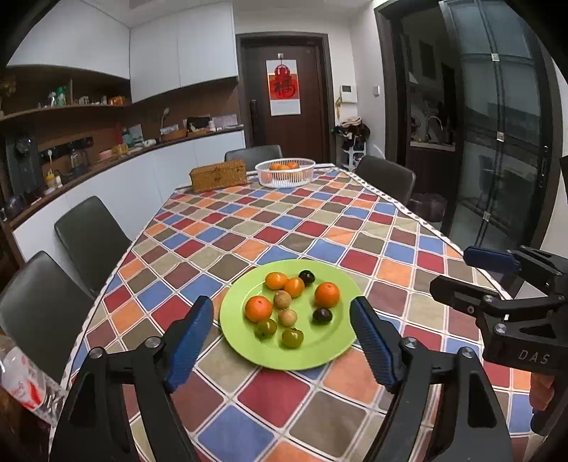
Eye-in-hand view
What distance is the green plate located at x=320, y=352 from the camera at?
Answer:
approx. 24.6 centimetres
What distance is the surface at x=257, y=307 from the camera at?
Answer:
approx. 29.7 centimetres
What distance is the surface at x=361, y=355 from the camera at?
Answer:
approx. 24.7 centimetres
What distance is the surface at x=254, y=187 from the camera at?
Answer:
approx. 89.1 centimetres
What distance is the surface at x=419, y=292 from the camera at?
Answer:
approx. 32.5 centimetres
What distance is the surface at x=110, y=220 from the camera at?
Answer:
approx. 87.8 centimetres
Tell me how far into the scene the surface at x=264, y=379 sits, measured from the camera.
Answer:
approx. 23.5 centimetres
